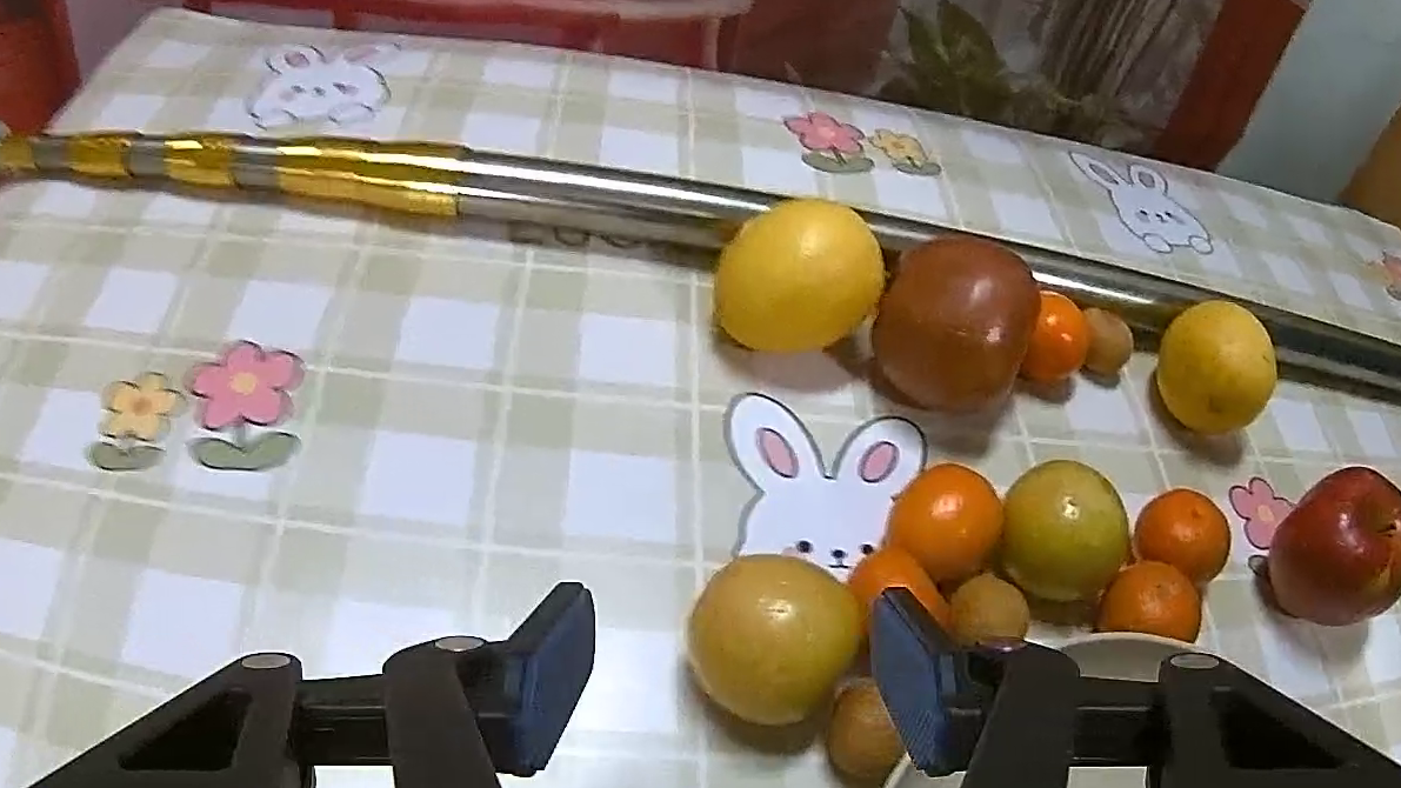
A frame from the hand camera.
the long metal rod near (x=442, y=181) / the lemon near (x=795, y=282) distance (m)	0.143
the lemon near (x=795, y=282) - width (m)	0.059
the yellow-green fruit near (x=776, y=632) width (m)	0.042
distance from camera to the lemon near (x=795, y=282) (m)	0.292
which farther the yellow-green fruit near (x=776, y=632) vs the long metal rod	long metal rod
